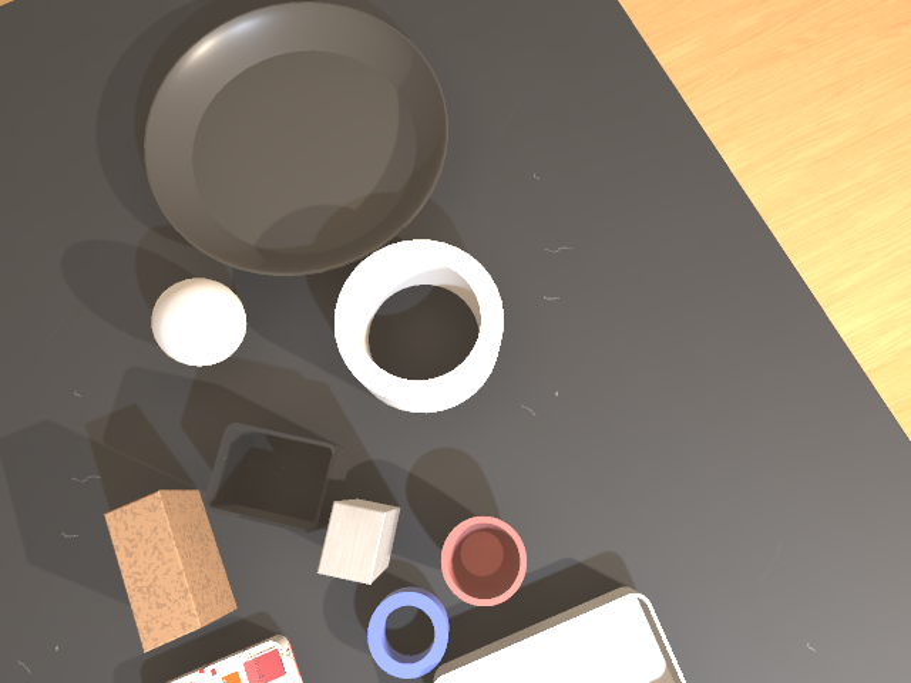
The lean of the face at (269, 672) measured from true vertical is 90°.
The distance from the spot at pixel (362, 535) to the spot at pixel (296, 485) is 3.9 inches.
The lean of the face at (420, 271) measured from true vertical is 0°.
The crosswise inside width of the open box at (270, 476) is 1.9 inches.
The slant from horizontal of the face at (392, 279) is 90°.
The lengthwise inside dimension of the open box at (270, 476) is 2.5 inches.
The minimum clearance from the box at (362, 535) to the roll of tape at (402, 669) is 0.6 inches.
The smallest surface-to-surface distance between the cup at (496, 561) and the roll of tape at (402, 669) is 0.7 inches.
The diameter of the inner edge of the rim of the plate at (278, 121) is 8.2 inches.
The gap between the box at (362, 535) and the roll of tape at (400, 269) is 2.4 inches.
